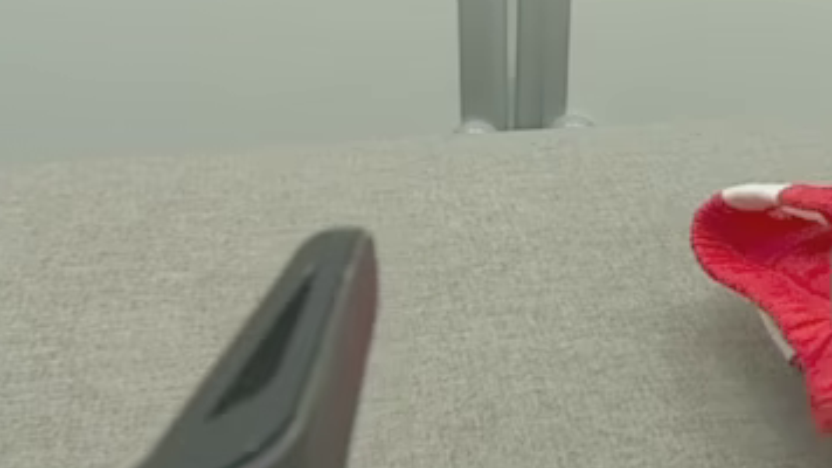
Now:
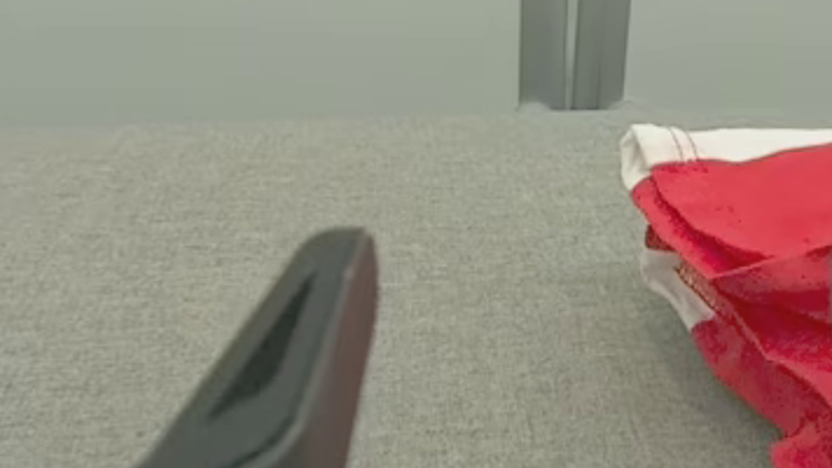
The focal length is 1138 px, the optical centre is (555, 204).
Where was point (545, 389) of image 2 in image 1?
[471, 426]
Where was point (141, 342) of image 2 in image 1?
[51, 393]
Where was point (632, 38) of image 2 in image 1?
[573, 53]
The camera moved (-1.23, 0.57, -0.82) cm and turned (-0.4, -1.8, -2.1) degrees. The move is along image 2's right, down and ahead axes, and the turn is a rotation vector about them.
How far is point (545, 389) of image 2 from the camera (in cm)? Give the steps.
Match in image 1: (471, 426)
Lens distortion: small
With the camera's turn undone = (471, 426) rotated by (0.4, 1.8, 2.1) degrees = (499, 415)
Shift in x = 499 - 545 = -46 px
Pixels from centre = 499 - 555 = -56 px
Depth = (focal length · move right - pixels from centre · move ahead) / shift = (1138 · (-1.23) - (-56) · (-0.82)) / (-46) = (-1399.74 - 45.92) / (-46) = -1445.66 / (-46) = 31.4 cm
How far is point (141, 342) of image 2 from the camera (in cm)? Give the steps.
Match in image 1: (51, 393)
Lens distortion: small
With the camera's turn undone = (51, 393) rotated by (0.4, 1.8, 2.1) degrees = (87, 365)
Shift in x = 87 - 141 = -54 px
Pixels from centre = 87 - 555 = -468 px
Depth = (focal length · move right - pixels from centre · move ahead) / shift = (1138 · (-1.23) - (-468) · (-0.82)) / (-54) = (-1399.74 - 383.76) / (-54) = -1783.5 / (-54) = 33.0 cm
